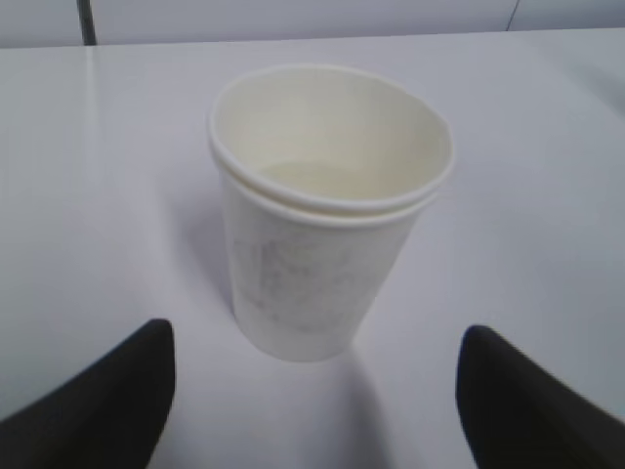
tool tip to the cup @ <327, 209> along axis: 0.7 centimetres.
